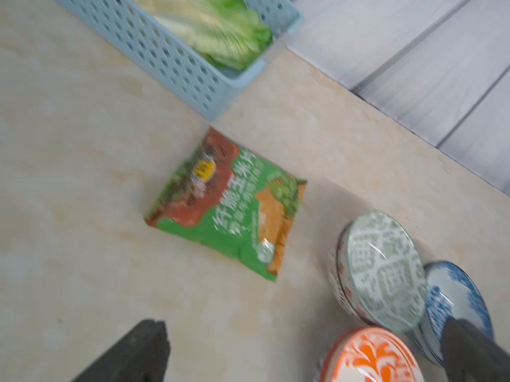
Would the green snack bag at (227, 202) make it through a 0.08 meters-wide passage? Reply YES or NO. NO
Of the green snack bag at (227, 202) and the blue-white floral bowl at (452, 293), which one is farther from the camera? the blue-white floral bowl
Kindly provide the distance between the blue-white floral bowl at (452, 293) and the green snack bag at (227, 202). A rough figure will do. 31 centimeters
